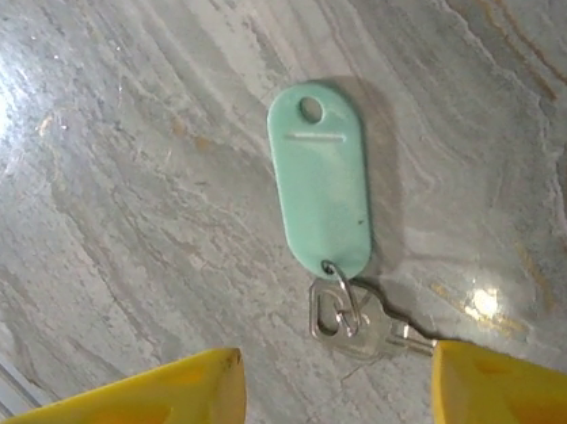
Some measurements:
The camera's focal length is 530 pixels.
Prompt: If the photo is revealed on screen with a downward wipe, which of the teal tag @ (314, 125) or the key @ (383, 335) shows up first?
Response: The teal tag.

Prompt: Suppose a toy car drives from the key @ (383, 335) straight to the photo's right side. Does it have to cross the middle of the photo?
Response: No.

